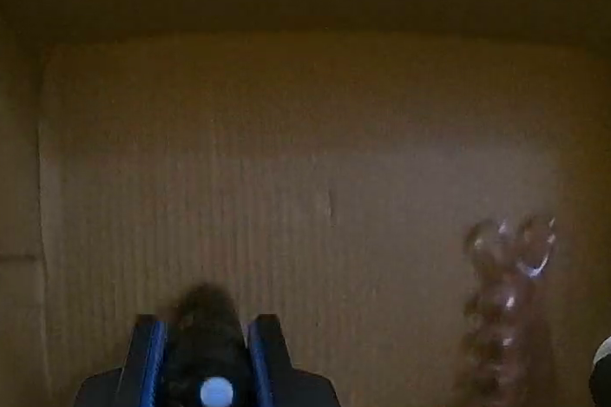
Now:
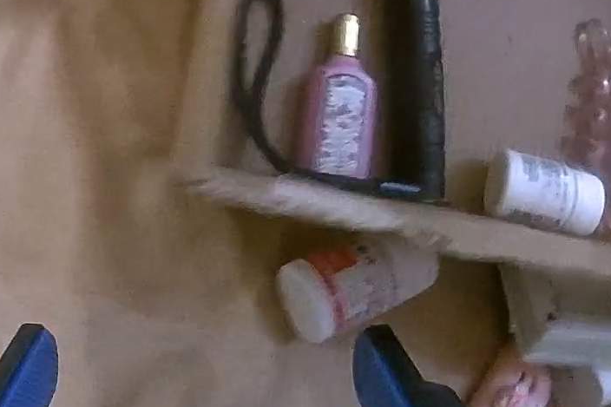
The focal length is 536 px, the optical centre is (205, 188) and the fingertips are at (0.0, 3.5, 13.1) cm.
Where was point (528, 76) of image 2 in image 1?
[406, 321]
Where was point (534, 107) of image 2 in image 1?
[419, 353]
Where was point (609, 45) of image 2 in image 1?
[515, 233]
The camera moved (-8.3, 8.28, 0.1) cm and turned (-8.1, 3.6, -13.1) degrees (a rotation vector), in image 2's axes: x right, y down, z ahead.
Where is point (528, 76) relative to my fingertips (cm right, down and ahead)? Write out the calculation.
Match in image 1: (406, 321)
Lens distortion: too large to triangulate
Depth ≈ 19.2 cm
Right of the camera ≈ 13.5 cm
Down from the camera ≈ -4.7 cm
Offset = (right, down, depth) - fingertips = (13.5, -4.7, 19.2) - (0.0, 3.5, 13.1) = (13.5, -8.2, 6.1) cm
Would the fingertips close on that exact spot? no
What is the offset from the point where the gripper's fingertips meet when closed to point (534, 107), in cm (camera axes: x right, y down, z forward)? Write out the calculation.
Match in image 1: (419, 353)
Lens distortion: too large to triangulate
Depth ≈ 19.2 cm
Right of the camera ≈ 13.7 cm
Down from the camera ≈ -3.4 cm
Offset = (right, down, depth) - fingertips = (13.7, -3.4, 19.2) - (0.0, 3.5, 13.1) = (13.7, -6.9, 6.1) cm
Would the fingertips close on that exact spot? no
